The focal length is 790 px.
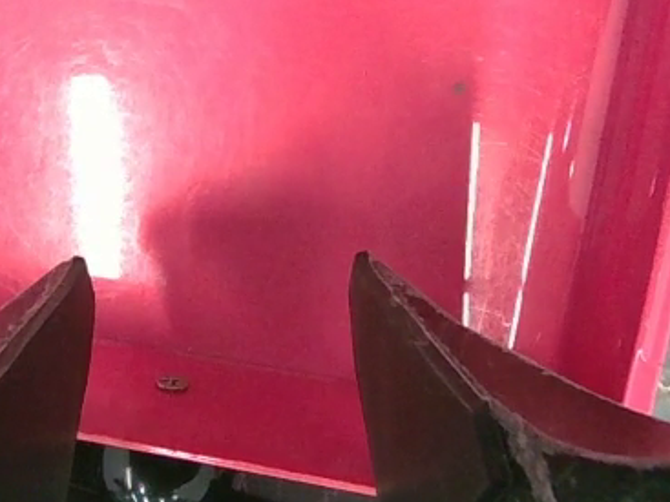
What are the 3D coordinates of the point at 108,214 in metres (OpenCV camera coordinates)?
(-0.050, -0.008, 0.170)

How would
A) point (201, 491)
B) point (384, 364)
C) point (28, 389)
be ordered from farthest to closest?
1. point (201, 491)
2. point (384, 364)
3. point (28, 389)

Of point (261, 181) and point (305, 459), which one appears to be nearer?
point (305, 459)

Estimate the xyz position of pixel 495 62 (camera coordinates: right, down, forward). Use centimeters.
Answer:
(3.2, -3.8, 16.2)

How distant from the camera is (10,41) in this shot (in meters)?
0.161

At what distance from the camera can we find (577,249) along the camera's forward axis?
168 millimetres

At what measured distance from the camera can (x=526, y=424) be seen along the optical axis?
0.077 metres

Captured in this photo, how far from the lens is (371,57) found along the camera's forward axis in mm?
163

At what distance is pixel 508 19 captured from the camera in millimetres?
160

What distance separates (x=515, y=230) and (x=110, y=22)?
9.6 centimetres

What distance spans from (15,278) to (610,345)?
12.4 cm

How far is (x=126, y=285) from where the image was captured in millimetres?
172

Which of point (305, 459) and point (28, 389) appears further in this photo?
point (305, 459)

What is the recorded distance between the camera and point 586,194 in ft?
0.543

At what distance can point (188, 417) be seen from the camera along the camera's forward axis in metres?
0.151

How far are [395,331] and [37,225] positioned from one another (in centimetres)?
9.4
